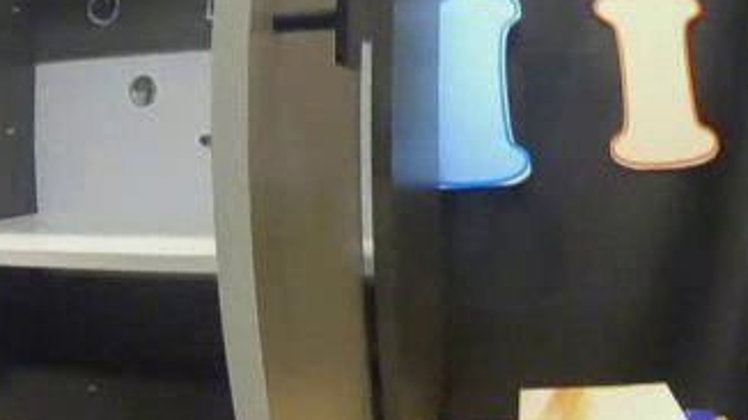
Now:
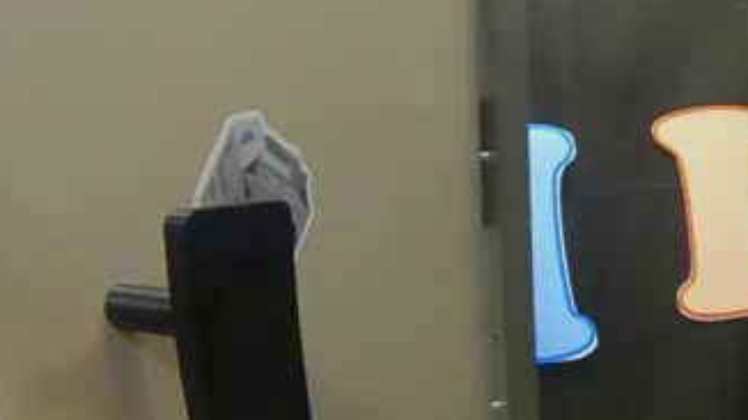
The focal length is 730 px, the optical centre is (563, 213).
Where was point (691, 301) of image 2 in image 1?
[623, 151]
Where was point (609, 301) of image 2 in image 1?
[542, 139]
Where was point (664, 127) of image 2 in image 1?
[604, 3]
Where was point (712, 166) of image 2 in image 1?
[646, 38]
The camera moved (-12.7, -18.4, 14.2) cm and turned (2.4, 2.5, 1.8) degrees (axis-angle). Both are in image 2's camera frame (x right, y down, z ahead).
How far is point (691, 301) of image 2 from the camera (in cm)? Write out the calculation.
Match in image 1: (623, 151)
Lens distortion: too large to triangulate
Depth ≈ 91.5 cm
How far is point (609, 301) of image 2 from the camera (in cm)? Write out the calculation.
Match in image 1: (542, 139)
Lens distortion: too large to triangulate
Depth ≈ 87.2 cm
